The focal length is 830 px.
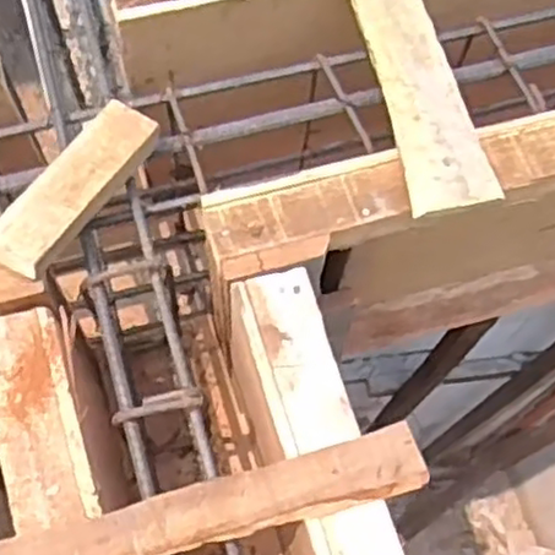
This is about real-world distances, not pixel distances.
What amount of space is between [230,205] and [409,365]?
1492mm

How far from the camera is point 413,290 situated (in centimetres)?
111.4

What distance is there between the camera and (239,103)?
0.91 m

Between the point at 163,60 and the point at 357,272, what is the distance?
0.37m

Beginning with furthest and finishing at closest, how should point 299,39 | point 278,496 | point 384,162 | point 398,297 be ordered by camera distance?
1. point 398,297
2. point 299,39
3. point 384,162
4. point 278,496

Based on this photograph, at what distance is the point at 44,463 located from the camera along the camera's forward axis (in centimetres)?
65.6

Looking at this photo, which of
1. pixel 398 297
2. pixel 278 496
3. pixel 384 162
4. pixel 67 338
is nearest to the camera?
pixel 278 496

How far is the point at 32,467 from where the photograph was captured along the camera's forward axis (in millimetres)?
654

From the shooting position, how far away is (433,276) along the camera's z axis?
1113 mm

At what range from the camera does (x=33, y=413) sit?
66.9cm

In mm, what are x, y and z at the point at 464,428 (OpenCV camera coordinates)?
(598, 482, 2633)

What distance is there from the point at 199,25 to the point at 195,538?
0.51 m

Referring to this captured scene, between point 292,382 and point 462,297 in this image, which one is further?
point 462,297

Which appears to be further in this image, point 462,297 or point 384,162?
point 462,297

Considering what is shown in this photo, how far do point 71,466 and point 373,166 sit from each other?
1.258ft

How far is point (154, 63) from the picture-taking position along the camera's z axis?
88.6 centimetres

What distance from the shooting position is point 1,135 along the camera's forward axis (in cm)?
84.2

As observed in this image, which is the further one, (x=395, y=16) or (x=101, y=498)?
(x=395, y=16)

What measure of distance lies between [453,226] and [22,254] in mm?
602

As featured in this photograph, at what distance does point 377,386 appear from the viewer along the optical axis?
2.18 meters

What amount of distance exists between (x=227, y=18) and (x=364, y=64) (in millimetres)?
147

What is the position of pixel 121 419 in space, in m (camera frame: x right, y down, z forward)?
(-0.134, 0.122, 0.704)

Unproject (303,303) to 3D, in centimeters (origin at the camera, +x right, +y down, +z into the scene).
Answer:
(2.2, 2.3, 71.7)
